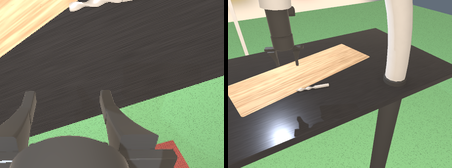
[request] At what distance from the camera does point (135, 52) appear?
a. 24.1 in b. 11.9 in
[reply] b
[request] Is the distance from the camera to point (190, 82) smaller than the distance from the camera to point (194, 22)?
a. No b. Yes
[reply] a
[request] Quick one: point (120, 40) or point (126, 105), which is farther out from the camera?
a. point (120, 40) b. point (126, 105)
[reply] b
